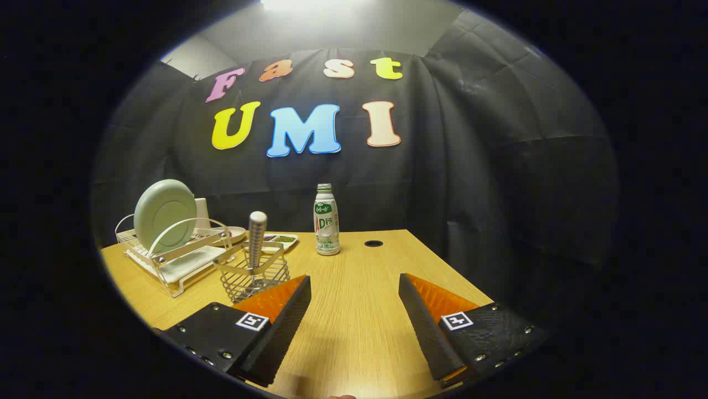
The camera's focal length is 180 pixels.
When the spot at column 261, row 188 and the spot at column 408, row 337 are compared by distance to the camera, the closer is the spot at column 408, row 337.
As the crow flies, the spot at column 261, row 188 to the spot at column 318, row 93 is six hundred thirty-six millimetres.
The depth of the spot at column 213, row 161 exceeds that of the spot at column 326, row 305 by four hundred sixty-seven millimetres.
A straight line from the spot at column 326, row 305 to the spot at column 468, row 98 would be nine hundred forty-two millimetres long.
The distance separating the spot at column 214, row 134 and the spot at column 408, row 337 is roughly one thousand two hundred one millimetres.
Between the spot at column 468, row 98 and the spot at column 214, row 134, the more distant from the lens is the spot at column 214, row 134.
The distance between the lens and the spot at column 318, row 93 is seven hundred sixty-four millimetres.
